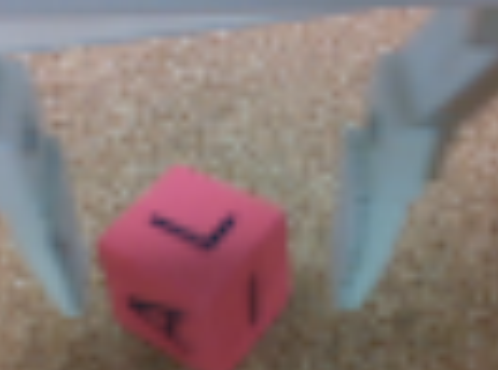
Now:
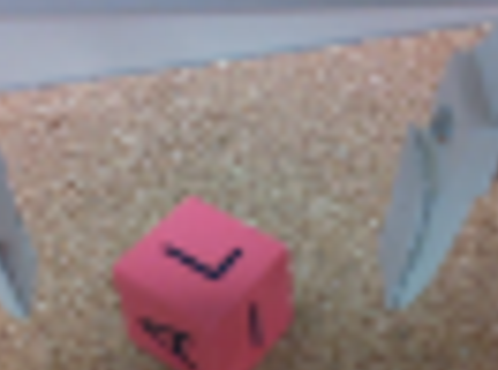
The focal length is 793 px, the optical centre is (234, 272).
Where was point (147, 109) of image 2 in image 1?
[140, 79]
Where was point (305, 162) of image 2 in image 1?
[307, 135]
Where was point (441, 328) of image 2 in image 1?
[448, 312]
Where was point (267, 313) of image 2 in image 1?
[262, 293]
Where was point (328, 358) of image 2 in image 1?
[327, 343]
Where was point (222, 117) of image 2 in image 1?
[221, 87]
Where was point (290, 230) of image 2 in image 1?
[289, 206]
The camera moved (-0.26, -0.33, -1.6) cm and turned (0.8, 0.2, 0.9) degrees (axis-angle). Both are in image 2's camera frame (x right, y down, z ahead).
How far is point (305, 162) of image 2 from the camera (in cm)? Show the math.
In image 1: (307, 135)
Lens distortion: small
Corrected for the turn = (307, 135) rotated by (-0.8, -0.2, -0.9) degrees = (302, 145)
Disparity in y = 145 − 162 = -17 px
Pixels from centre = 145 − 272 = -127 px
Depth = (focal length × move down − pixels from centre × move ahead) ÷ disparity = (793 × (-0.33) − (-127) × (-1.6)) ÷ (-17) = (-261.69 − 203.2) ÷ (-17) = -464.89 ÷ (-17) = 27.3 cm
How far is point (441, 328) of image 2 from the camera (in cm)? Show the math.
In image 1: (448, 312)
Lens distortion: small
Corrected for the turn = (448, 312) rotated by (-0.8, -0.2, -0.9) degrees = (446, 320)
Disparity in y = 320 − 328 = -8 px, too small to triangulate
Depth ≈ 22.7 cm
